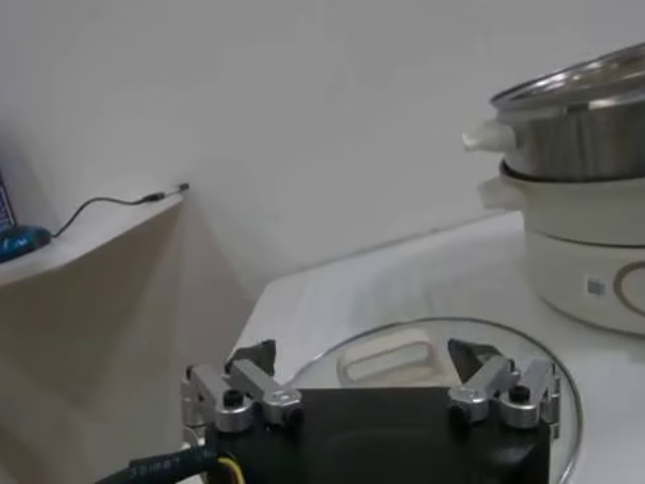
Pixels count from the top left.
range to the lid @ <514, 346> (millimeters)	405
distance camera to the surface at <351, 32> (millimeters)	690
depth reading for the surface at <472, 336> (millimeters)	445
